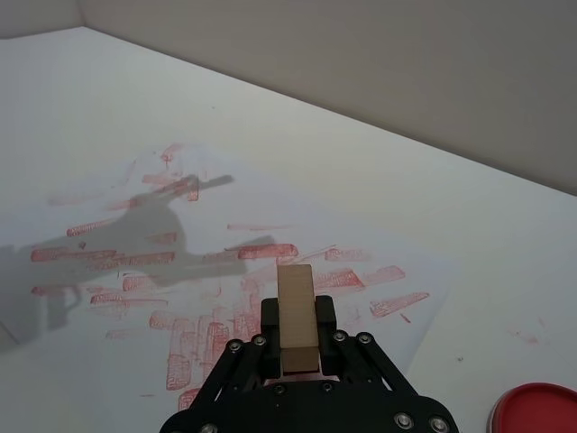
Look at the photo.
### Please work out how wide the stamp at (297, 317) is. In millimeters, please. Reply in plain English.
The real-world width of the stamp at (297, 317) is close to 17 mm.

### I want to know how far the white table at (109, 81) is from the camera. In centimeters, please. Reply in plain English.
Measured from the camera, the white table at (109, 81) is 47.5 cm away.

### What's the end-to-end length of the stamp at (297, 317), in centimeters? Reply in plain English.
Physically, the stamp at (297, 317) is about 4.9 cm in length.

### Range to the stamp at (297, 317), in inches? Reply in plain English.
The distance between the lens and the stamp at (297, 317) is 6.2 in.

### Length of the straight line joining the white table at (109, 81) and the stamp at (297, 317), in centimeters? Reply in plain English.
Straight-line distance, the white table at (109, 81) to the stamp at (297, 317): 46.0 cm.

